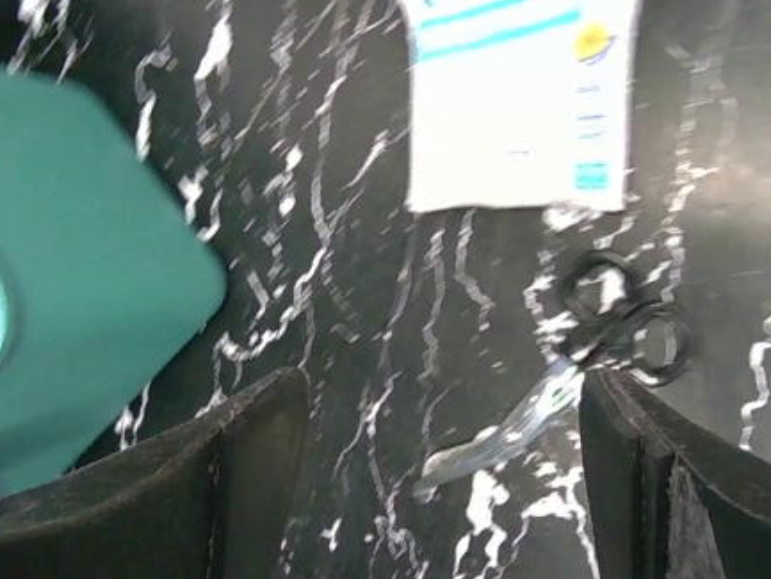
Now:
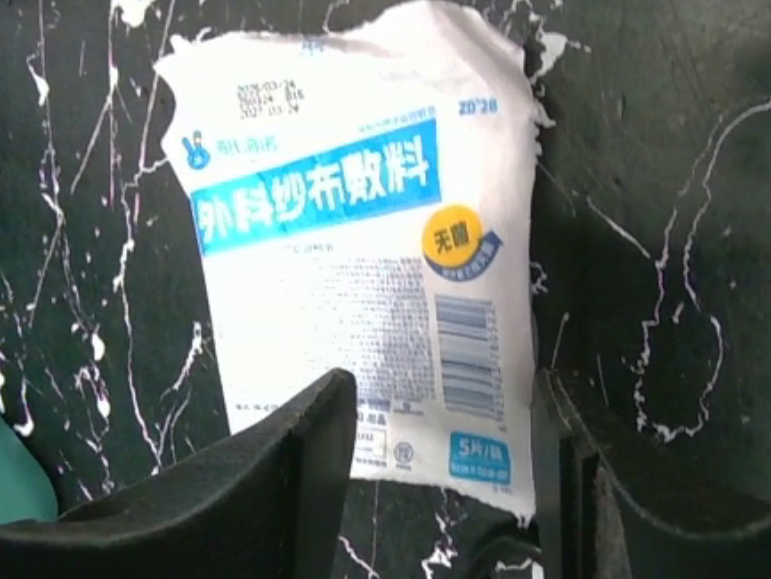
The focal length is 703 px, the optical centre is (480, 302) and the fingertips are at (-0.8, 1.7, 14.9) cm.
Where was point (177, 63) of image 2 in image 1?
out of view
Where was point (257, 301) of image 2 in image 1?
[453, 90]
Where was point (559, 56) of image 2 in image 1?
out of view
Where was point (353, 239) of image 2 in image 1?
[526, 46]
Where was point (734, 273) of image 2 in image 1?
[743, 71]
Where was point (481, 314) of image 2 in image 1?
[604, 84]
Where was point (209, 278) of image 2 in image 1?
[415, 80]
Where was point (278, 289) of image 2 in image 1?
[470, 81]
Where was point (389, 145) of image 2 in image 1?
out of view
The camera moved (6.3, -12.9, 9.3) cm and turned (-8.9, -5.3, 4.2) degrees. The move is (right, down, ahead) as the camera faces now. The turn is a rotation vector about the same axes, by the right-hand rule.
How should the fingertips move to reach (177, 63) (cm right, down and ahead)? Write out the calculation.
In image 1: out of view, so can't triangulate
Estimated depth ≈ 16.7 cm
Right of the camera = (x − centre x) × depth ÷ focal length = (177 − 480) × 16.7 ÷ 703 = -7.2 cm
Down from the camera = (y − centre y) × depth ÷ focal length = (63 − 302) × 16.7 ÷ 703 = -5.7 cm
From the fingertips = (right, down, depth) − fingertips = (-7.2, -5.7, 16.7) − (-0.8, 1.7, 14.9) = (-6.4, -7.4, 1.8) cm
Between the fingers? no
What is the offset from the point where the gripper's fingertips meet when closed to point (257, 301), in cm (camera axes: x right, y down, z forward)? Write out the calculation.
In image 1: (453, 90)
Lens distortion: small
Without the rotation = (453, 90) rotated by (8.9, 5.3, -4.2) degrees = (498, -36)
Parallax in y = -36 − 301 = -337 px
Pixels from centre = -36 − 302 = -338 px
Depth = (focal length × move down − pixels from centre × move ahead) ÷ parallax = (703 × (-12.9) − (-338) × 9.3) ÷ (-337) = (-9068.7 − (-3143.4)) ÷ (-337) = -5925.3 ÷ (-337) = 17.6 cm
Right of the camera = (x − centre x) × depth ÷ focal length = (257 − 480) × 17.6 ÷ 703 = -5.6 cm
Down from the camera = (y − centre y) × depth ÷ focal length = (301 − 302) × 17.6 ÷ 703 = 0.0 cm
From the fingertips = (right, down, depth) − fingertips = (-5.6, 0.0, 17.6) − (-0.8, 1.7, 14.9) = (-4.8, -1.7, 2.7) cm
Between the fingers? no
